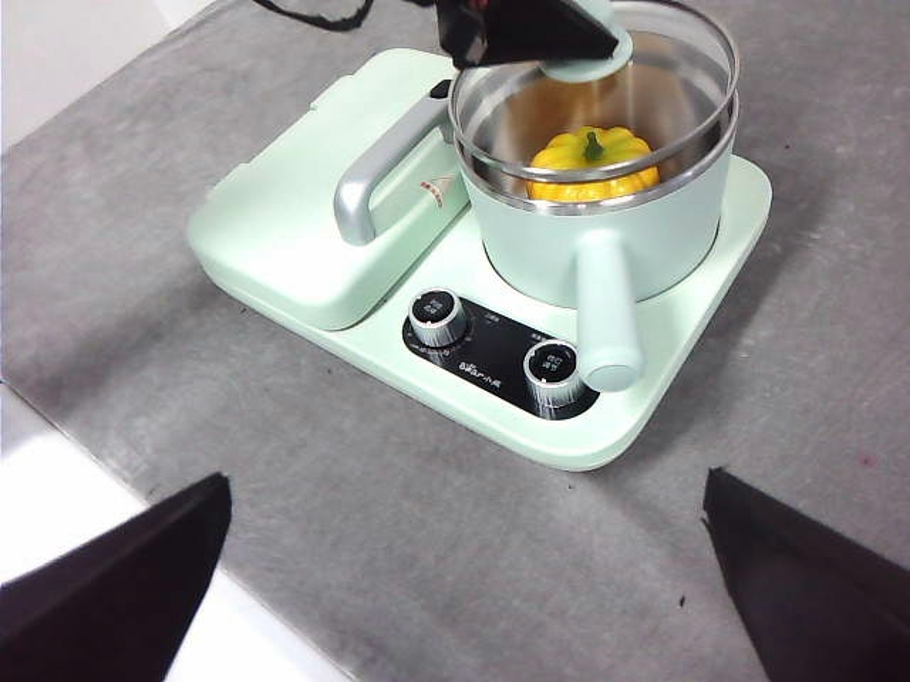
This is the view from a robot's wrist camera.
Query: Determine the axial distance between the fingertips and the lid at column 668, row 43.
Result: 12.0in more.
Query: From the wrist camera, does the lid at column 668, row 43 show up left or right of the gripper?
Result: right
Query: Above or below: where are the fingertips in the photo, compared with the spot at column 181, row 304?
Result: In the photo, the fingertips are below the spot at column 181, row 304.
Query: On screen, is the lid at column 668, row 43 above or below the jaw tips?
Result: In the photo, the lid at column 668, row 43 is above the jaw tips.
